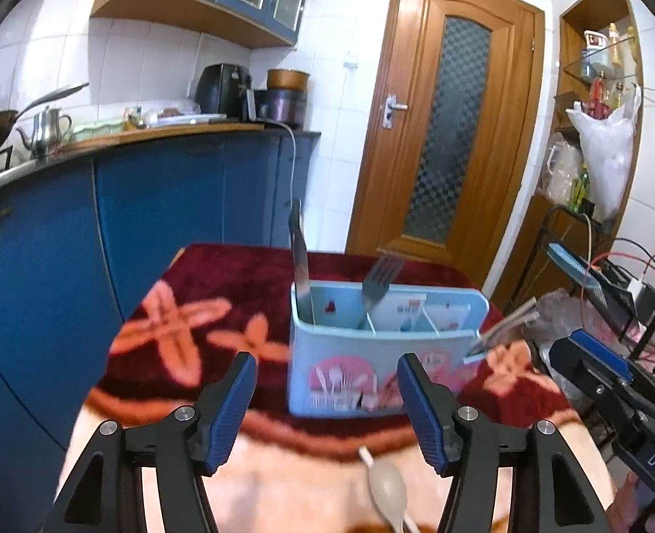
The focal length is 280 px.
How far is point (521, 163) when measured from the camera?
1134 millimetres

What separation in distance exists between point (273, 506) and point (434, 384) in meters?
0.164

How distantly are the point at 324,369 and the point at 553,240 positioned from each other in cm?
59.4

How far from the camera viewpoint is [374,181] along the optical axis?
1.384m

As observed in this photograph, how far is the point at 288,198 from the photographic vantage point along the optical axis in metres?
1.411

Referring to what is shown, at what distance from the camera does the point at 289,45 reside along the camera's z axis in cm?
122.1

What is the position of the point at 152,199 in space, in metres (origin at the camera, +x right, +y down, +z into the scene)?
(-0.442, -0.176, 0.597)

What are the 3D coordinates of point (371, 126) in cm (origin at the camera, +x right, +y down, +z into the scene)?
(22.0, -71.7, 129.4)

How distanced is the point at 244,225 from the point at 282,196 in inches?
12.66

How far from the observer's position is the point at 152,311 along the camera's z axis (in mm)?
303

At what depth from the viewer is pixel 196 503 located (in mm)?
39

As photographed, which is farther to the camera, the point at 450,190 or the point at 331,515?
the point at 450,190

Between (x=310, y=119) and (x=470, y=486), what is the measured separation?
164.7cm

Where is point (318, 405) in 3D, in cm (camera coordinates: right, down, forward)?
(-0.8, 12.0, 22.3)

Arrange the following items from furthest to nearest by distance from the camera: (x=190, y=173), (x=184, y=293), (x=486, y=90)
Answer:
(x=486, y=90) > (x=190, y=173) > (x=184, y=293)

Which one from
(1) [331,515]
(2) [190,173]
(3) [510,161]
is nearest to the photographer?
(1) [331,515]

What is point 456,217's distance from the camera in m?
1.366

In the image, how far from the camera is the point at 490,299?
4.478 ft

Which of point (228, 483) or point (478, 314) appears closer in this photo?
point (228, 483)

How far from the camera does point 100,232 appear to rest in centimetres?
47.2

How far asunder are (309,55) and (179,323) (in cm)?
158.6

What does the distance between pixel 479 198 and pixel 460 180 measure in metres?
0.140

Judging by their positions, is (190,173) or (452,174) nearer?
(190,173)
